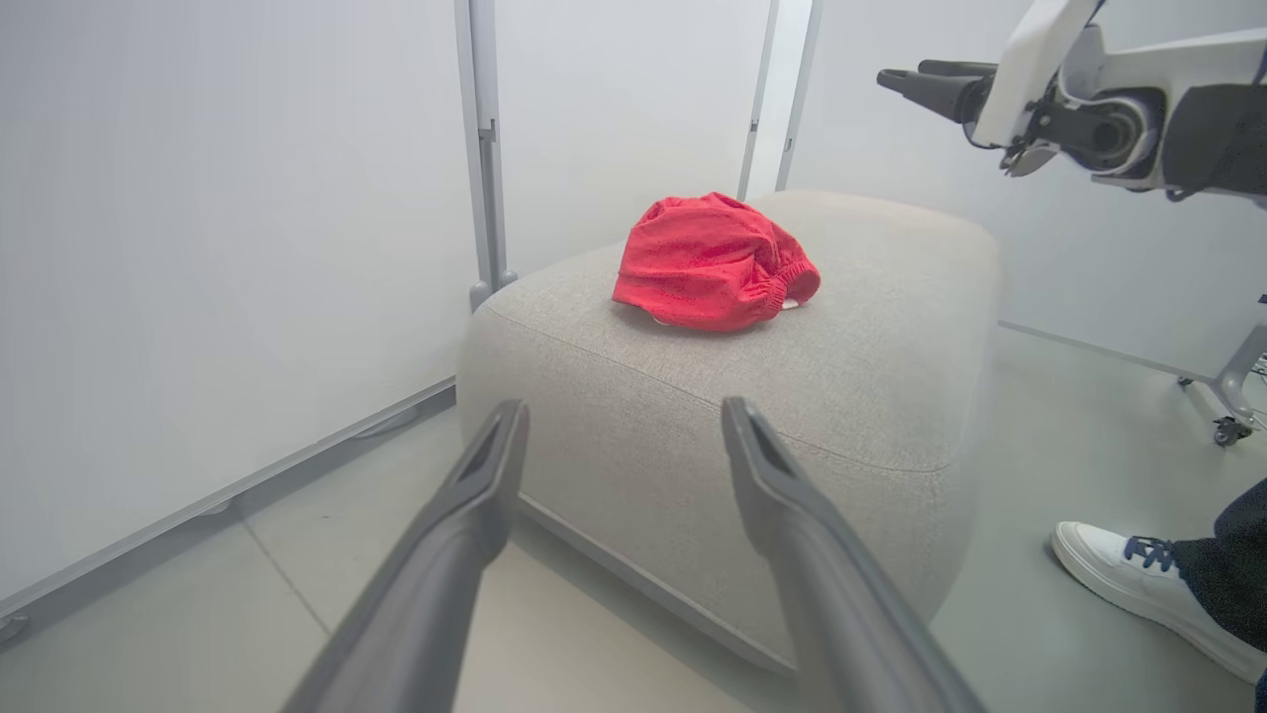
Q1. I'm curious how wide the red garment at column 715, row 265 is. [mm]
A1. approx. 122 mm

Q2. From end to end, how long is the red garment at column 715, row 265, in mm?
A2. approx. 193 mm

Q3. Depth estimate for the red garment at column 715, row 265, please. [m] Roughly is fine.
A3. approx. 0.45 m

